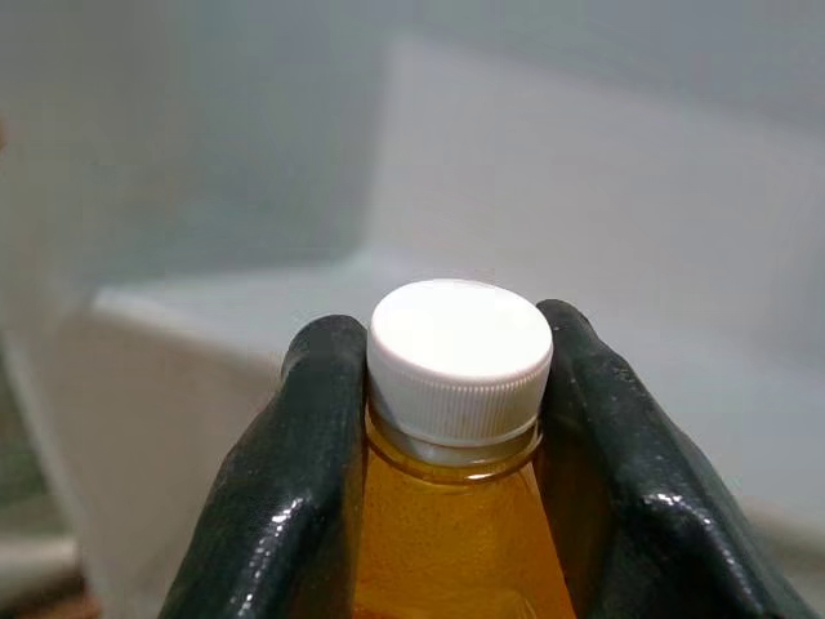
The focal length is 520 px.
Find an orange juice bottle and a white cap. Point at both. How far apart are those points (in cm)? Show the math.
Orange juice bottle: pixel (456, 542), depth ≈ 8.1 cm
White cap: pixel (459, 348), depth ≈ 7.3 cm
Difference in the image plane ≈ 3.1 cm
Depth difference = 8.1 - 7.3 = 0.8 cm
Straight-line distance = √(difference in the image plane² + depth difference²) = √(3.1² + 0.8²) = 3.2 cm
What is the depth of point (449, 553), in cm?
8.3
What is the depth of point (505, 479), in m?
0.08
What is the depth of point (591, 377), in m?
0.07
